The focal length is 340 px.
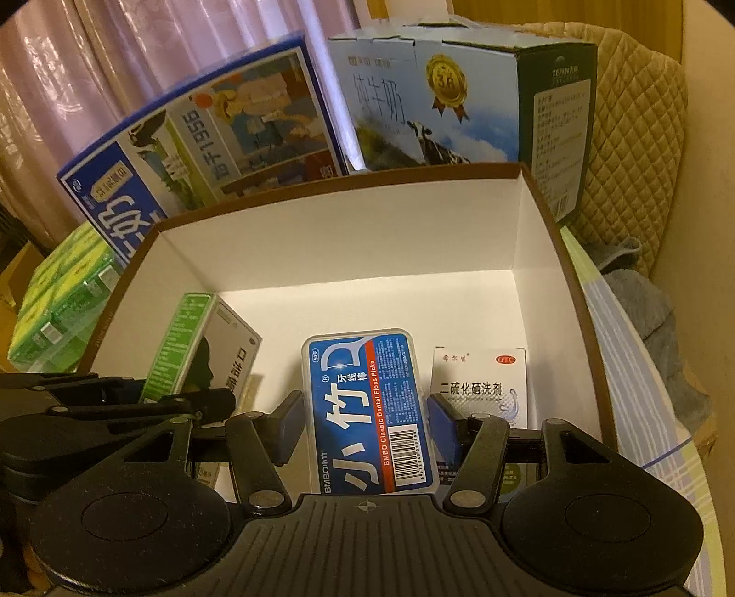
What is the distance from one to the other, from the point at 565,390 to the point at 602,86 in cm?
44.7

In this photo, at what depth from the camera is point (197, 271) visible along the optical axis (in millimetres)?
344

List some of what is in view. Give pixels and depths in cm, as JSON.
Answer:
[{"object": "floss-pick case", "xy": [368, 391], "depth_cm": 13.5}, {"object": "white medicine carton", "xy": [480, 381], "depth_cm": 21.1}, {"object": "box", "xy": [345, 184], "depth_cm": 24.8}]

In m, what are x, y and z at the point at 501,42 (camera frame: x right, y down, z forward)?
(0.091, -0.185, 0.163)

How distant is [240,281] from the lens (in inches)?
13.93

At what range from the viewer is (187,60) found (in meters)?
0.833

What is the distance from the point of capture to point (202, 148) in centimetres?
25.2

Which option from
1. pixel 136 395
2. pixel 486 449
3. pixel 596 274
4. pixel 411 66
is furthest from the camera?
pixel 596 274

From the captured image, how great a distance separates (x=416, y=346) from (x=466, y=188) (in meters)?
0.133

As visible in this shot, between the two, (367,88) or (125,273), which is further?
(367,88)

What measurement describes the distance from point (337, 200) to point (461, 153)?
118 millimetres

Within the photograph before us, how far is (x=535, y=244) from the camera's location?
21.7cm

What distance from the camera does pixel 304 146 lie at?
0.898 ft

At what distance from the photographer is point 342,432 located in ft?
0.413

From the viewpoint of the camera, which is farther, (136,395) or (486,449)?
(136,395)

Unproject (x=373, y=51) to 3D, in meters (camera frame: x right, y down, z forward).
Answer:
(0.006, -0.260, 0.263)

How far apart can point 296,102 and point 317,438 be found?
0.252 m

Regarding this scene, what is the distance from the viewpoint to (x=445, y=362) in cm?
22.5
